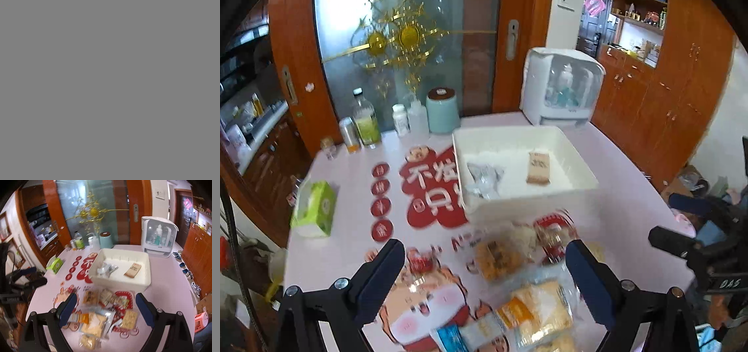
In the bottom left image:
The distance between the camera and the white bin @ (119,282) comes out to 36 cm.
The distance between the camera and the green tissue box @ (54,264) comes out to 54 cm.
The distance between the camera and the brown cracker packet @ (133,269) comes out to 47 cm.
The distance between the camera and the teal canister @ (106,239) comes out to 61 cm.
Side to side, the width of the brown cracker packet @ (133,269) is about 6 cm.
